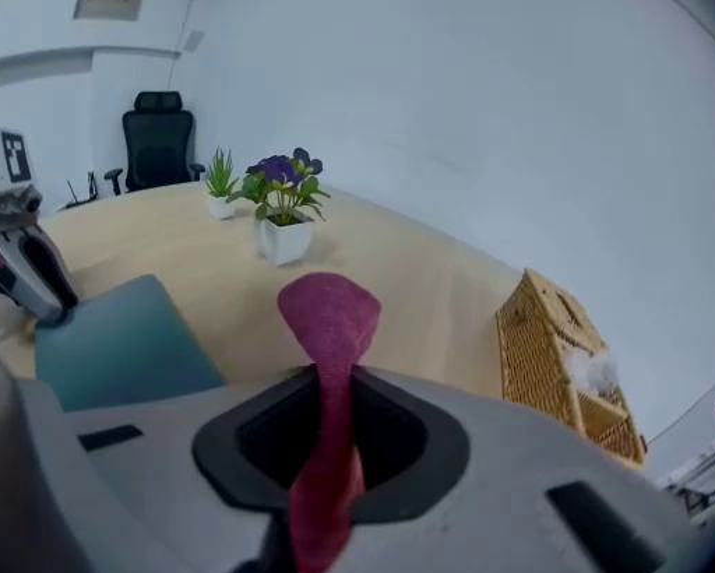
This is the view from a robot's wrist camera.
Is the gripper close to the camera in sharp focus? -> No, the gripper close to the camera looks blurry.
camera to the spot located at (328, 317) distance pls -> Looks like 112 mm.
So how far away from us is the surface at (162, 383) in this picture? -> I'd say 116 mm.
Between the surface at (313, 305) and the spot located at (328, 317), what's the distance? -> Straight line: 11 mm.
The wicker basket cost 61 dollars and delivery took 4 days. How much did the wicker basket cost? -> The wicker basket cost 61 dollars.
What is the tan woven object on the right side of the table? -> It is a wicker basket or organizer.
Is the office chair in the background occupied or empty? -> Empty
